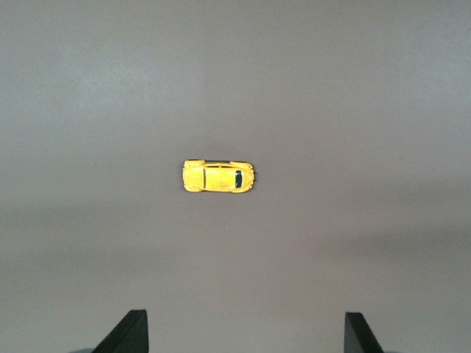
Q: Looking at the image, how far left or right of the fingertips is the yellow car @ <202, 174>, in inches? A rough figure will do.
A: Should be 3in to the left.
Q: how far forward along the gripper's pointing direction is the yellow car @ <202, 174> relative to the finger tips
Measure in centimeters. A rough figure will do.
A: Around 33cm to go.
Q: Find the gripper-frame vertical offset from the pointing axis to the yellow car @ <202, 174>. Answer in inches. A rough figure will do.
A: It's 2in up.
